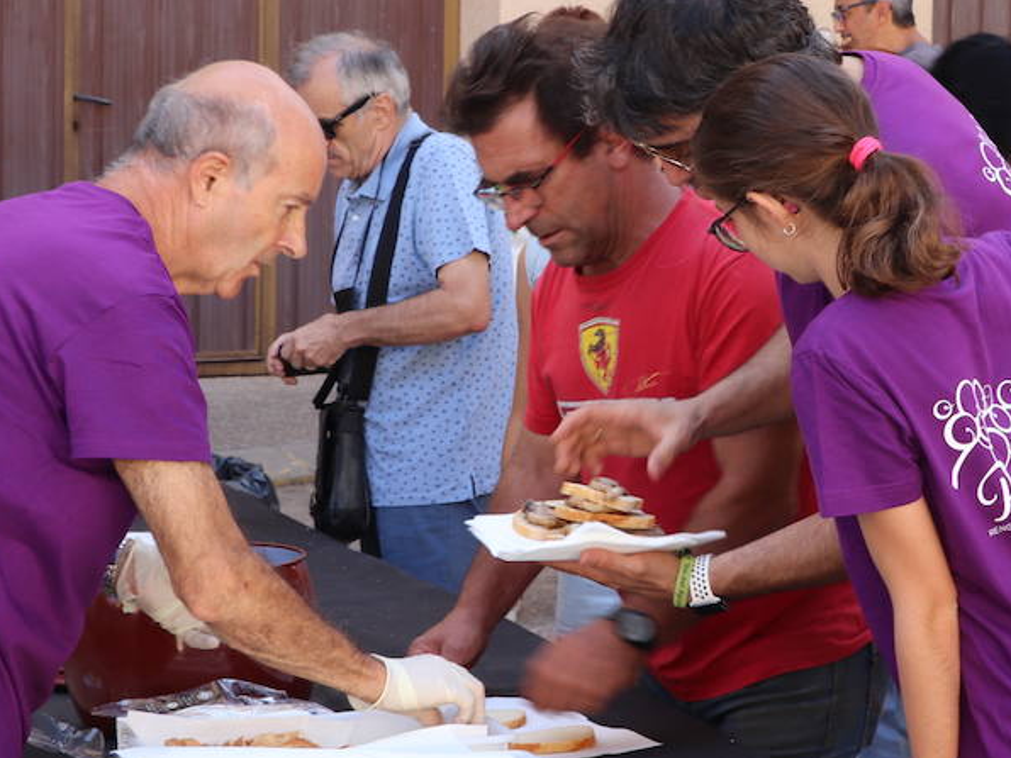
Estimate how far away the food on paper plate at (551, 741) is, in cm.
298.0
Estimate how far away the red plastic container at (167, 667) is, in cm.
315.2
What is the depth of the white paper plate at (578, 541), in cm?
283.8
